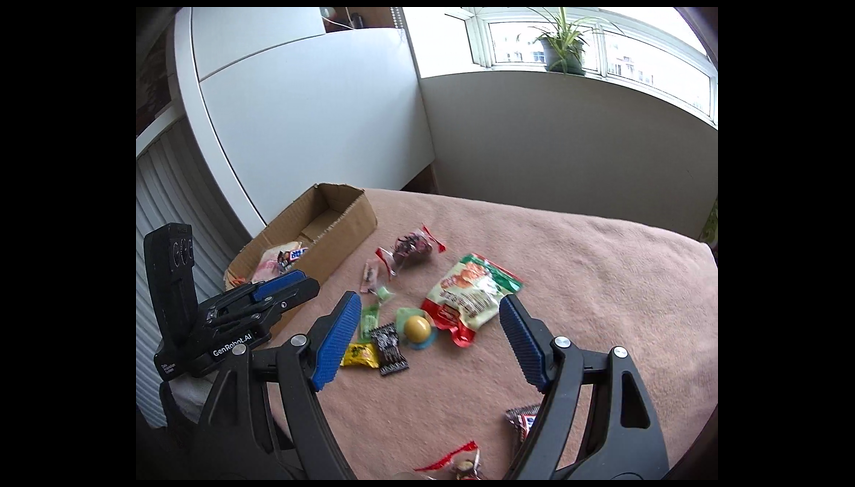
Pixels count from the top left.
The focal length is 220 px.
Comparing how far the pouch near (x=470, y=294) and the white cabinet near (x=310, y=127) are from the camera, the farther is the white cabinet.
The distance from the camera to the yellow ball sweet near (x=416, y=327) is 201 mm.
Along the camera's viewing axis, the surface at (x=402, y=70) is 553 mm out.
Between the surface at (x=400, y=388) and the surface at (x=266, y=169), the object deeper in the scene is the surface at (x=266, y=169).
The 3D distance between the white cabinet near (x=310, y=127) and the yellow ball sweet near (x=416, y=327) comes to 447 mm.
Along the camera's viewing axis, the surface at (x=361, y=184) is 564 mm out.
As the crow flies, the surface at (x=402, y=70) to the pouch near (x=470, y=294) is 677 mm.
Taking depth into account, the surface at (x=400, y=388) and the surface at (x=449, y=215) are 239 mm apart.
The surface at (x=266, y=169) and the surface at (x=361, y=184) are 265 mm apart.
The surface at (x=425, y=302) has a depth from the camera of 232 mm.
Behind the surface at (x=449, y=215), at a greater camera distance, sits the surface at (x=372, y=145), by 229 mm.
